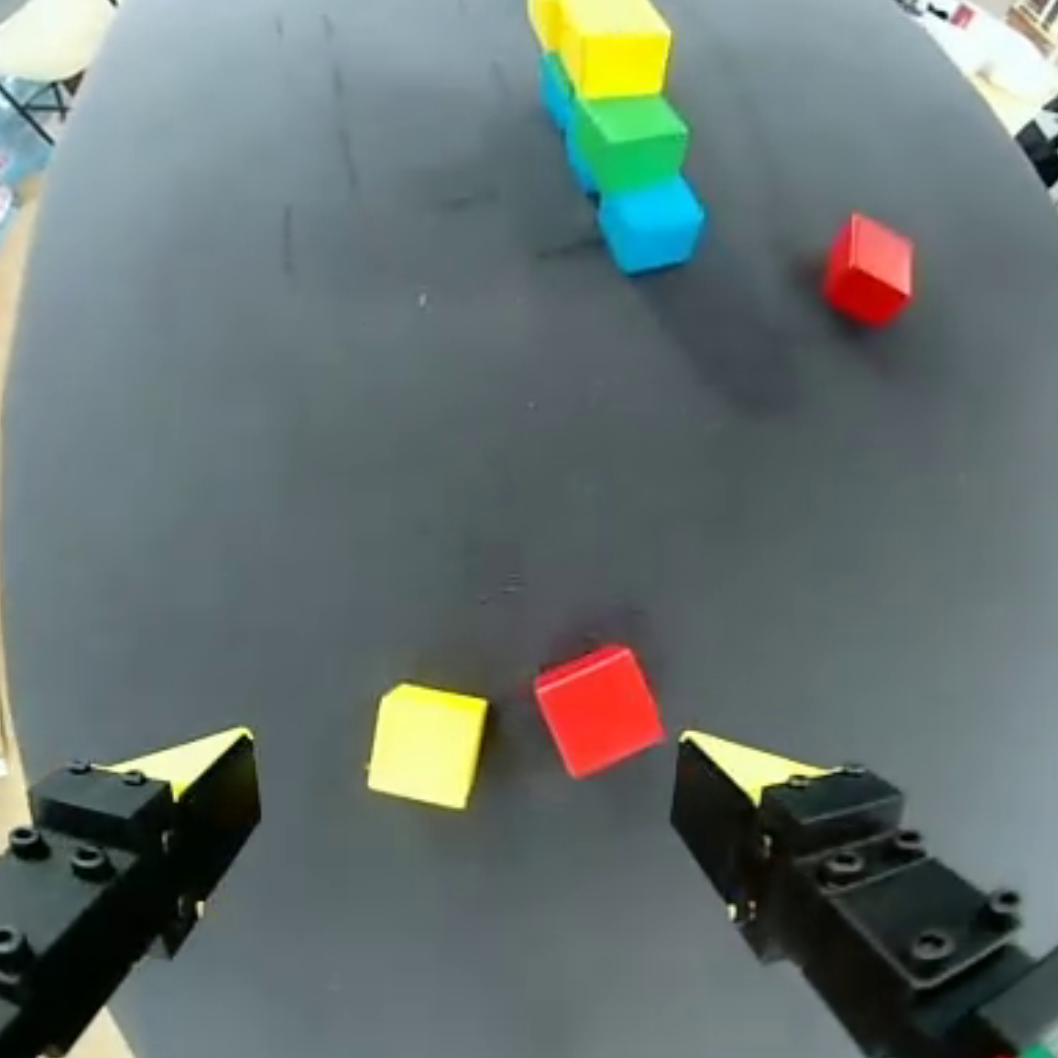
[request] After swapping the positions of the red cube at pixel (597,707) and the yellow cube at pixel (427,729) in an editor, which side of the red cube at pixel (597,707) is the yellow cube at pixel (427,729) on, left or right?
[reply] right
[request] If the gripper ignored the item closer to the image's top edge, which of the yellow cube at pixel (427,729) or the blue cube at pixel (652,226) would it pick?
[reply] the yellow cube
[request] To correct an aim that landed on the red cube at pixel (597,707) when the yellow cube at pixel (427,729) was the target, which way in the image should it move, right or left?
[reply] left
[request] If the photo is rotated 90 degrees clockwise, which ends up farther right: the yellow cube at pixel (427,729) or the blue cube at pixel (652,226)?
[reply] the blue cube
